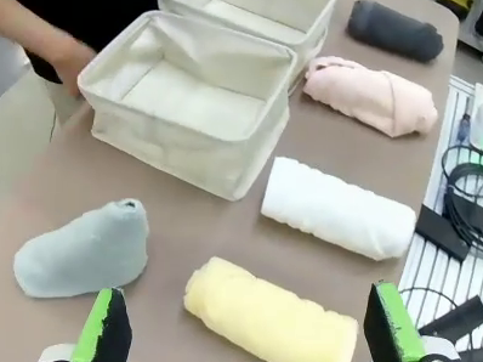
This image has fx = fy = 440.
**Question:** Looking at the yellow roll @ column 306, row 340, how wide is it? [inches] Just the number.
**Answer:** 3.5

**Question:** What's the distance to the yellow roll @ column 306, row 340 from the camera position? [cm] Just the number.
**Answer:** 48.9

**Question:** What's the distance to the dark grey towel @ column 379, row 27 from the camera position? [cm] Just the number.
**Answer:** 83.9

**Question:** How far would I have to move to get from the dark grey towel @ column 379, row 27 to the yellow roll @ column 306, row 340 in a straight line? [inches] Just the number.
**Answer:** 25.6

